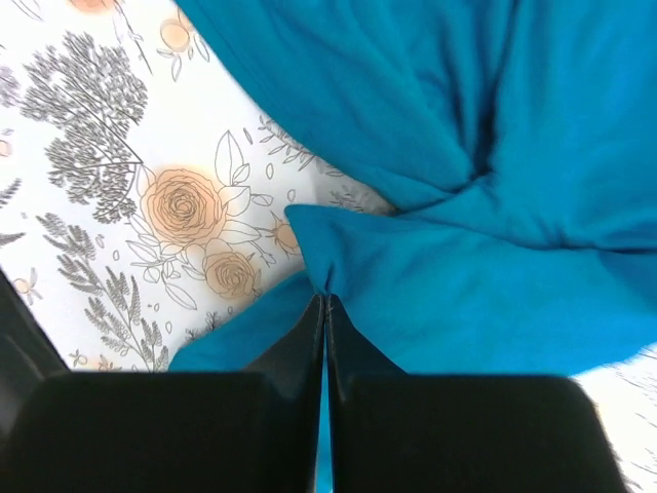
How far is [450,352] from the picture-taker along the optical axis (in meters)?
0.17

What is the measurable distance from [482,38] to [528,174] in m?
0.06

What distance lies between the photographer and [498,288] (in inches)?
6.58

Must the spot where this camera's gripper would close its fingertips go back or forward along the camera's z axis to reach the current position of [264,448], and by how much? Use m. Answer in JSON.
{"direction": "back", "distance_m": 0.112}

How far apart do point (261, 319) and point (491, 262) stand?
11.1 cm

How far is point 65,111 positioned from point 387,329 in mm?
179

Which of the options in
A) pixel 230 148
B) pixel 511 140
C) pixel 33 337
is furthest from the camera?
pixel 33 337

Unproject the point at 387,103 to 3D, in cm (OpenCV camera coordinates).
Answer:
(2.4, -6.1, 16.6)

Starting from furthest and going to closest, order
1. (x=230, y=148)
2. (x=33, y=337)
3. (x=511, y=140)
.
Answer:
(x=33, y=337), (x=230, y=148), (x=511, y=140)

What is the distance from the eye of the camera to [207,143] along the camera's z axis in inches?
7.48

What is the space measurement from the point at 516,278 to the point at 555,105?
7.4 cm

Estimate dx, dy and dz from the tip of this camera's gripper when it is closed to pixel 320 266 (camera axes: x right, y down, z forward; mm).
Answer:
(-2, -12, 27)

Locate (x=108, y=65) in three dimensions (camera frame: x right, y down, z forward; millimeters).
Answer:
(-99, -84, 180)

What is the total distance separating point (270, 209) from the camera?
0.655 feet

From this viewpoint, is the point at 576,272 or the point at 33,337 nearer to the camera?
the point at 576,272

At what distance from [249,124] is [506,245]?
126mm

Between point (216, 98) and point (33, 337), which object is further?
point (33, 337)

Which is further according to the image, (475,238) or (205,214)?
(205,214)

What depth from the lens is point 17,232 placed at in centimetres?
20.6

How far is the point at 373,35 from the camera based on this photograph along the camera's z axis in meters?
0.16

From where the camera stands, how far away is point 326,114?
0.17 m

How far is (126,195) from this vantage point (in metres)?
0.20

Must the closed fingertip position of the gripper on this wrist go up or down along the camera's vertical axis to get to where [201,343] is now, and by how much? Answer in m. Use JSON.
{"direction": "down", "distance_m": 0.030}

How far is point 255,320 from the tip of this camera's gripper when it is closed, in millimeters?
66

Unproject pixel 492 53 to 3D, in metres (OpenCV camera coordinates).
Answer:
(0.068, -0.082, 0.166)

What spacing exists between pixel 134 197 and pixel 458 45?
0.17 m

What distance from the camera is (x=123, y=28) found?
0.17m
